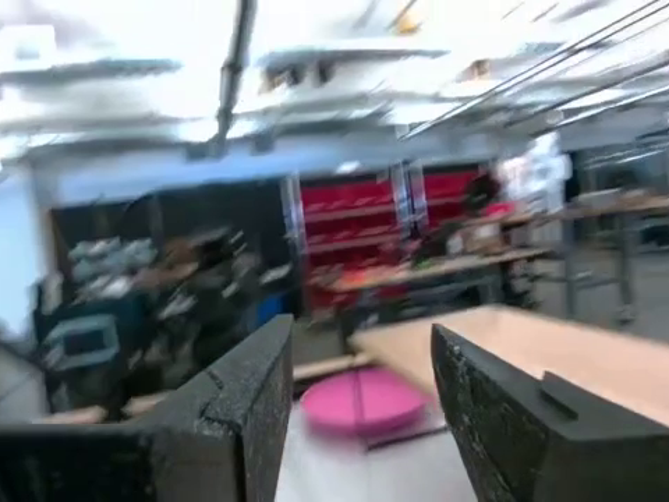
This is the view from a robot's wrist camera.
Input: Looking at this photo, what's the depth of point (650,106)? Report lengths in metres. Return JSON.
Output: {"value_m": 4.81}
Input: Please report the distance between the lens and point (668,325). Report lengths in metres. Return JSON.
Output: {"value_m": 3.27}
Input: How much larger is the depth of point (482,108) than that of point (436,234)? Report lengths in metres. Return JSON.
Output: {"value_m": 0.97}
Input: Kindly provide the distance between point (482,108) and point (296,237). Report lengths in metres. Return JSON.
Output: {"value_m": 2.43}
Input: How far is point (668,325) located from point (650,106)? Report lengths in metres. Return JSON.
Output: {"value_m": 2.71}
